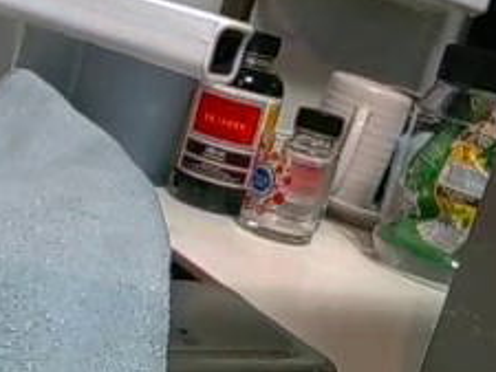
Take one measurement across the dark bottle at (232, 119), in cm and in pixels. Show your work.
True span ≈ 5.7 cm
Edges: (193, 107), (266, 131)
Span in pixels = √((266 - 193)² + (131 - 107)²) = 77 px
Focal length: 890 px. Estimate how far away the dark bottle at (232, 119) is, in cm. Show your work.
Depth = focal length × true span / span in pixels = 890 × 5.7 / 77 = 65.9 cm
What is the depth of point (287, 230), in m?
0.624
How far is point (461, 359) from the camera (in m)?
0.250
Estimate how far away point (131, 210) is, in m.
0.342
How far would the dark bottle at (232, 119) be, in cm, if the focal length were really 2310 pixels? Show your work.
Depth = focal length × true span / span in pixels = 2310 × 5.7 / 77 = 171.0 cm
